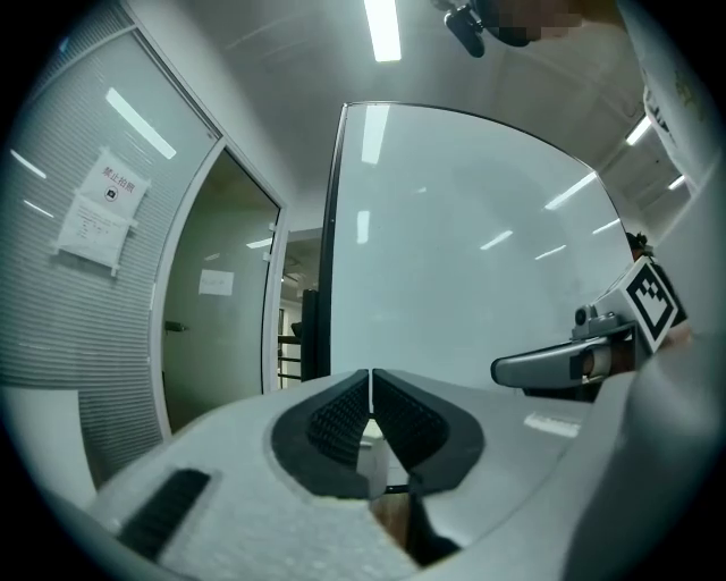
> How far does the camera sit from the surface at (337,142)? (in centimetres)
~30 centimetres
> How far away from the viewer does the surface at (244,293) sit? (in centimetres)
~128 centimetres
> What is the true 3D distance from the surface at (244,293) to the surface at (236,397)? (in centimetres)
~89 centimetres
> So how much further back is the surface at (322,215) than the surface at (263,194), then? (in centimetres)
~32 centimetres
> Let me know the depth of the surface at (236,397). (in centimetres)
~107 centimetres
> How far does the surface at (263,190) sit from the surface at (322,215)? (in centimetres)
~63 centimetres
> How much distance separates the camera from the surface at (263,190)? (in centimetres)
~134 centimetres
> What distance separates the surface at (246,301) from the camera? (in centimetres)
~130 centimetres
